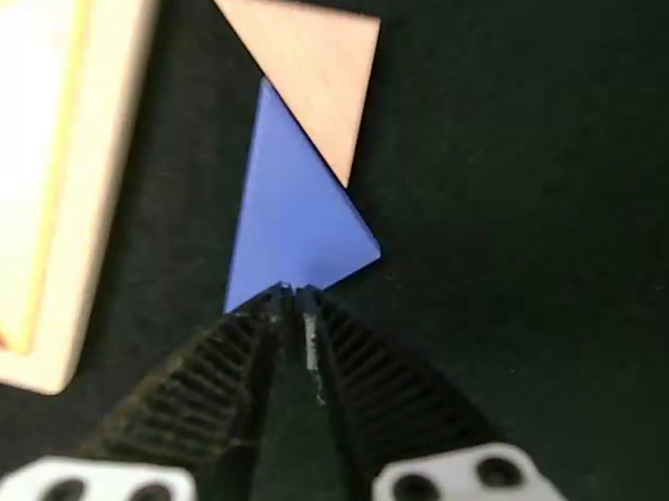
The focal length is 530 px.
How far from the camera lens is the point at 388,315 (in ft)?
0.48

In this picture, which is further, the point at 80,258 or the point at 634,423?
the point at 634,423

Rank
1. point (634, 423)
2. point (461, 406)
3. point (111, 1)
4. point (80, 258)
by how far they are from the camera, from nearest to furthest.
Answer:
point (461, 406), point (111, 1), point (80, 258), point (634, 423)

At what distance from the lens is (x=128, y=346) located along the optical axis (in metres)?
0.15

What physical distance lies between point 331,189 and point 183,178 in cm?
3.7

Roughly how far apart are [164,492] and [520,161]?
106mm

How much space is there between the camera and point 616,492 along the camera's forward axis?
0.17 m

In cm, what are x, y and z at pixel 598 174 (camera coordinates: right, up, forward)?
(6.6, 1.9, 13.5)

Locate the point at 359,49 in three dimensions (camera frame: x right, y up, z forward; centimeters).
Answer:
(0.6, 4.4, 11.6)

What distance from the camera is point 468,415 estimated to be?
0.294 ft

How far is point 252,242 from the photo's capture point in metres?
0.14

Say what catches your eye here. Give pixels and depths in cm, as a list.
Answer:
- dark blue triangle [291, 220]: 13.2 cm
- tan wooden triangle [313, 54]: 11.6 cm

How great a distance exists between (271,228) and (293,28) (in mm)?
47

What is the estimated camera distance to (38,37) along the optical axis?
0.12 metres

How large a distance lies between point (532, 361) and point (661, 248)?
0.149 ft

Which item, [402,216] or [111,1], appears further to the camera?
[402,216]

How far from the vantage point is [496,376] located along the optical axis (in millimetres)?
155

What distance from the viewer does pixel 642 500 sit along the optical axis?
17.3 cm
